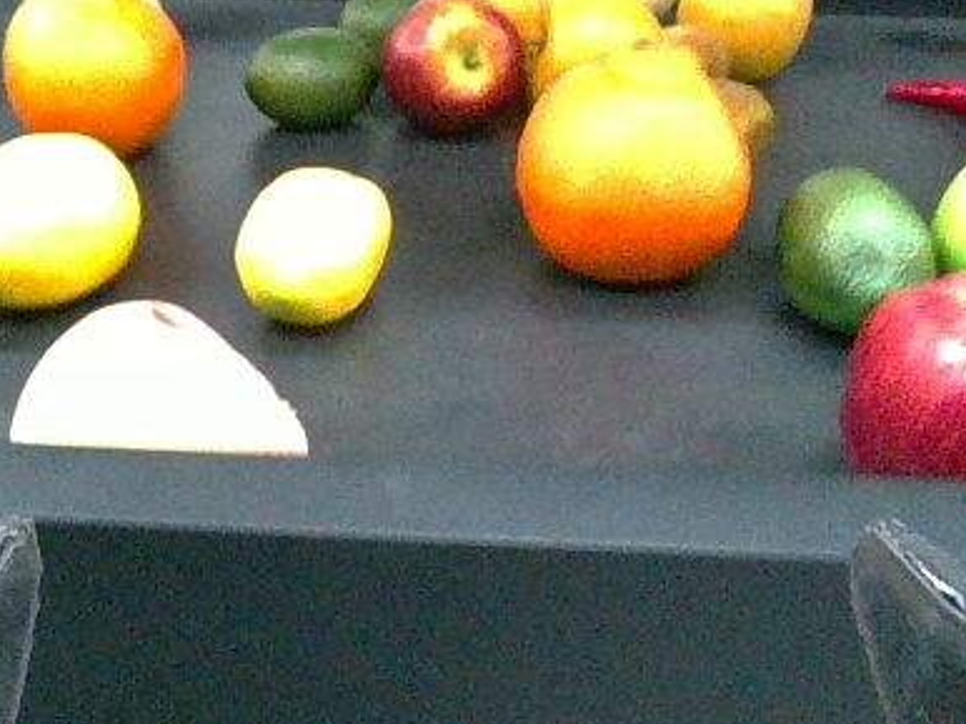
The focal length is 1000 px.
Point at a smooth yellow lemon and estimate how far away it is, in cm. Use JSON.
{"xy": [311, 244], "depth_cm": 38.2}
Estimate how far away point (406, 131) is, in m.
0.59
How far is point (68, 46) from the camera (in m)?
0.51
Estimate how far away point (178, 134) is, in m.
0.59
